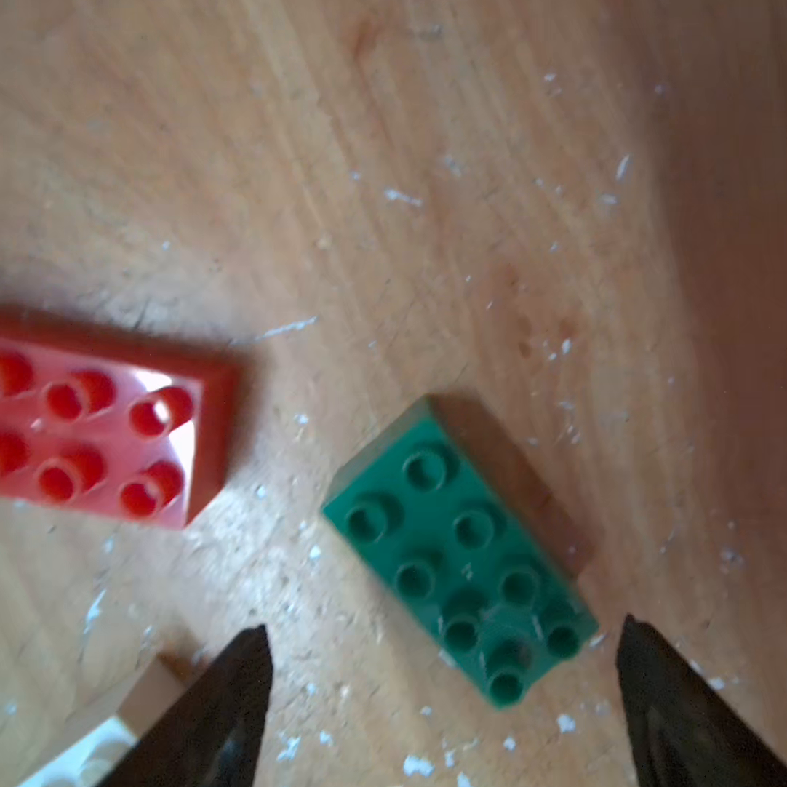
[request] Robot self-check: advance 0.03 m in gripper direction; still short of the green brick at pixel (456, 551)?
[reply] no
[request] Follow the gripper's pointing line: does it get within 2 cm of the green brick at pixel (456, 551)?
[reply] yes
